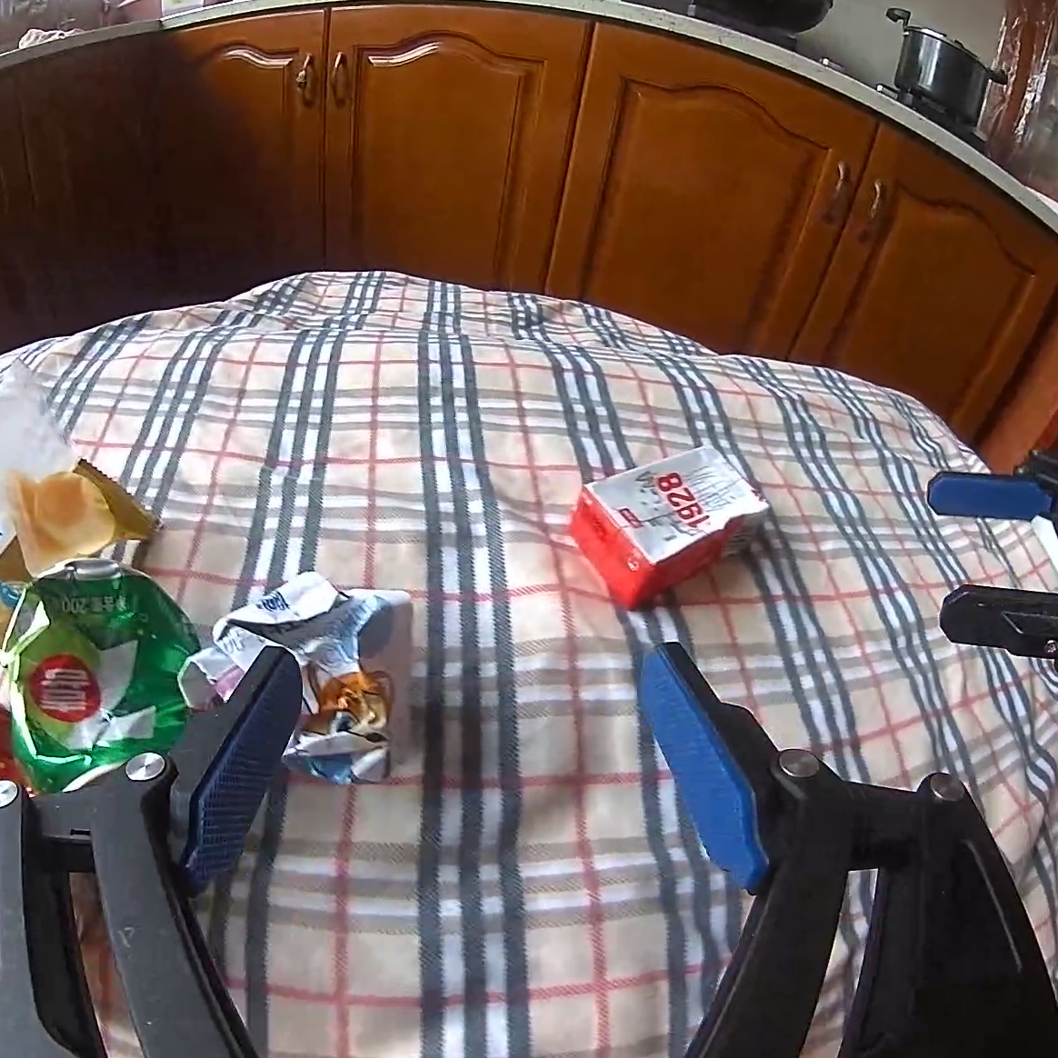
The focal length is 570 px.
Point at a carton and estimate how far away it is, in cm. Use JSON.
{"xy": [668, 535], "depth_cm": 22.1}
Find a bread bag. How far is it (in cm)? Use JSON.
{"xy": [9, 493], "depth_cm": 16.2}
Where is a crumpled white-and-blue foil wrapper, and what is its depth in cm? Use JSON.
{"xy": [327, 683], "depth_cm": 14.9}
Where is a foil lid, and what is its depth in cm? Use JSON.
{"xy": [100, 683], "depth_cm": 15.0}
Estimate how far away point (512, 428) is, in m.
0.297
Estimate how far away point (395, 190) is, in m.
0.890
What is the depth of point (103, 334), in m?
0.324
